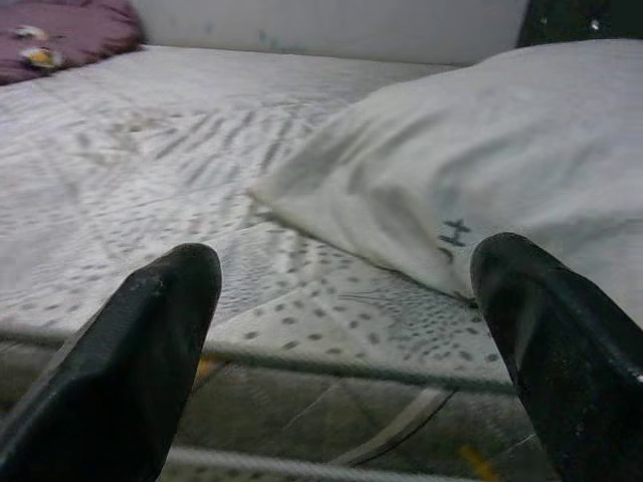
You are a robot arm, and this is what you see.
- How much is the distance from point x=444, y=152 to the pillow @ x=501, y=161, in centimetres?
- 4.0 centimetres
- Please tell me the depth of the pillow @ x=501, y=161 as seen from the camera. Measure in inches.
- 10.5 inches
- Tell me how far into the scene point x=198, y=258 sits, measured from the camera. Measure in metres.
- 0.089 metres
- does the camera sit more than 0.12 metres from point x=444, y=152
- Yes
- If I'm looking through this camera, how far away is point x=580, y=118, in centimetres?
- 25.9 centimetres
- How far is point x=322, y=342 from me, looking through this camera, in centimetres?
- 27.0 centimetres
